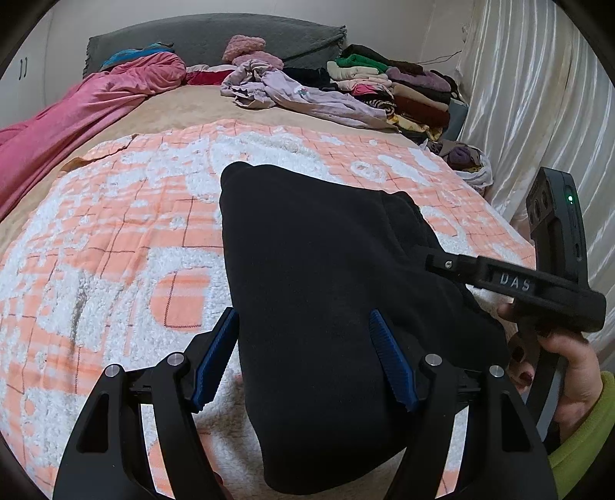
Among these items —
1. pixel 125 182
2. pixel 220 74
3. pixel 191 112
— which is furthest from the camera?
pixel 220 74

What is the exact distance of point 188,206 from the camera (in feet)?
0.758

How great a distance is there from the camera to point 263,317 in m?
0.132

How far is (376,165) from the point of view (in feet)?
1.388

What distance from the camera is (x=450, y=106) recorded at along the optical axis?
1.308 metres

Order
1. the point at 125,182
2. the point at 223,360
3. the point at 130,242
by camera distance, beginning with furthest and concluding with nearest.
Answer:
the point at 125,182, the point at 130,242, the point at 223,360

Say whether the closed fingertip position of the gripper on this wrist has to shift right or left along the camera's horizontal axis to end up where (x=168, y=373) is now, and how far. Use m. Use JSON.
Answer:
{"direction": "left", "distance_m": 0.045}

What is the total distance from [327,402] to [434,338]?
0.101m

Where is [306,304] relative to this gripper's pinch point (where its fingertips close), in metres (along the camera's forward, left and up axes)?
(0.009, -0.001, 0.004)

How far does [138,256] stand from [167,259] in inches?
1.18

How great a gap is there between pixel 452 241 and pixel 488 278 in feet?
0.654

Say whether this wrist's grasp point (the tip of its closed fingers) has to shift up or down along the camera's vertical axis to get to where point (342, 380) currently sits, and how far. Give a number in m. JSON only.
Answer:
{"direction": "down", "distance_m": 0.031}

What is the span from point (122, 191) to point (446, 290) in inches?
15.08

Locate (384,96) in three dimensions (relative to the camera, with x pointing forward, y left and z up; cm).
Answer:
(125.4, -52.3, 104.1)

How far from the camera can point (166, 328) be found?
5.41 inches

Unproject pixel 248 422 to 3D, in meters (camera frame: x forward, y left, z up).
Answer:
(0.109, 0.033, -0.099)

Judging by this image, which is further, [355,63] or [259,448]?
[355,63]

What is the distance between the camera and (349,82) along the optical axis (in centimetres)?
125.7

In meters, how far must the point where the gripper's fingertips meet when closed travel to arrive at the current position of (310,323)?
0.006

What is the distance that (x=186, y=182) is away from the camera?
26.5cm

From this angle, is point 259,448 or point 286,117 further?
point 286,117

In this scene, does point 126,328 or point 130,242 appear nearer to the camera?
point 126,328

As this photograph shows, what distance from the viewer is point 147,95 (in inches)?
28.28

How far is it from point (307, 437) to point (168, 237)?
19.5 centimetres

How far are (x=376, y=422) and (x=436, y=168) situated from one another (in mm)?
618

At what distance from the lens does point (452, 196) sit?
40.6 centimetres

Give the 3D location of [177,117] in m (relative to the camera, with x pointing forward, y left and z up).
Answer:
(0.508, 0.358, 0.378)
